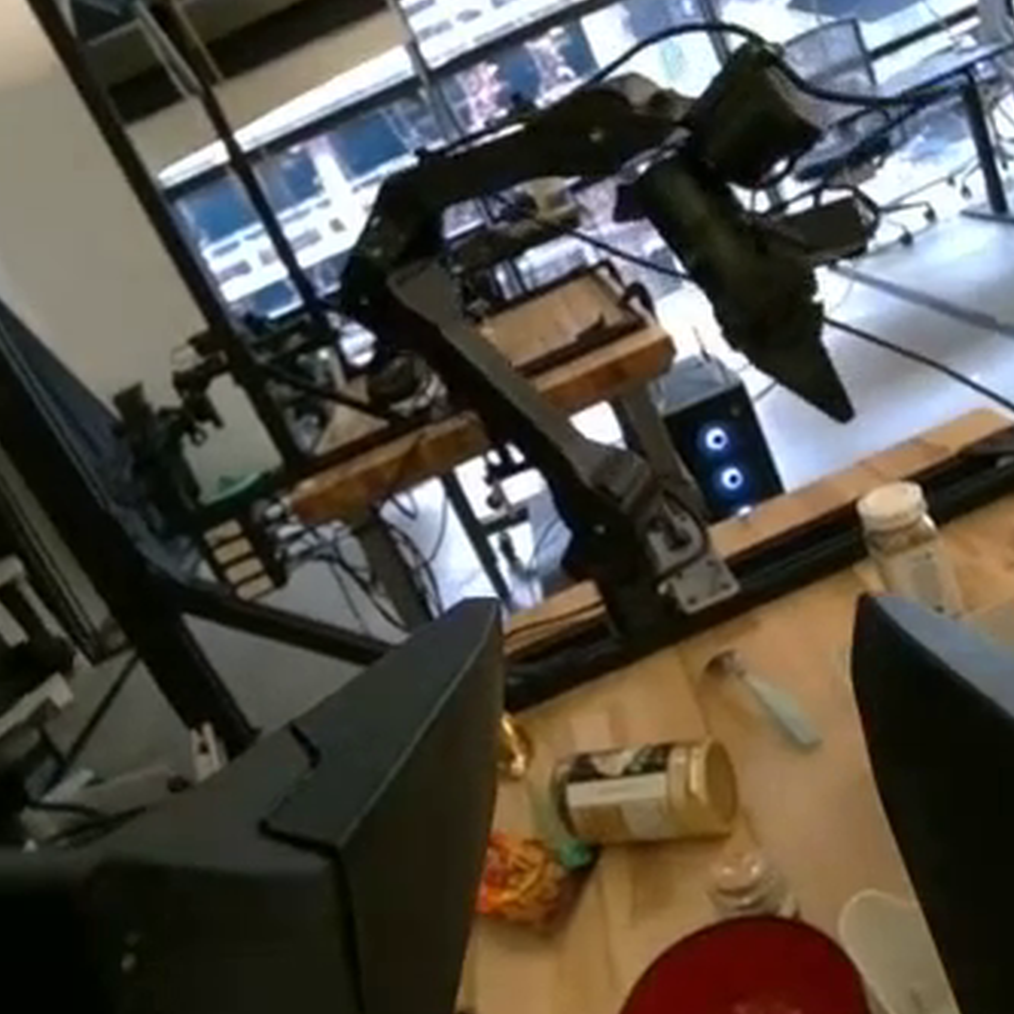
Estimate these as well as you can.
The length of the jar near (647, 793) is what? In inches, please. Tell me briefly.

4.6 inches, roughly.

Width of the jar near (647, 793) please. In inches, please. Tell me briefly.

2.2 inches or so.

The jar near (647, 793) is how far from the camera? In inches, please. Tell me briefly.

23.8 inches.

